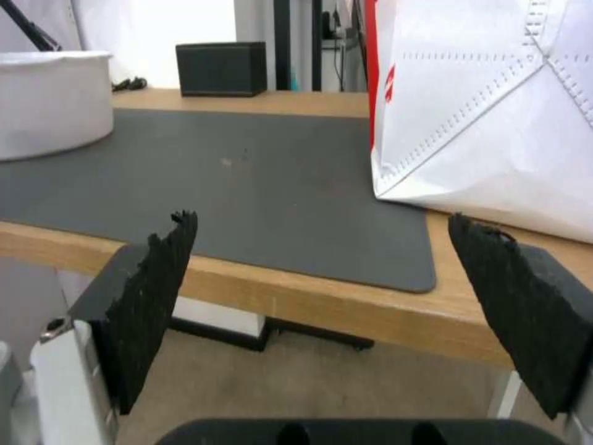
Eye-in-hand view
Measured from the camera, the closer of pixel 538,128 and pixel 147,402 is pixel 538,128.
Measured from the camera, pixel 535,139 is 203 mm away.
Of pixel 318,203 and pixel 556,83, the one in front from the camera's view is pixel 556,83.
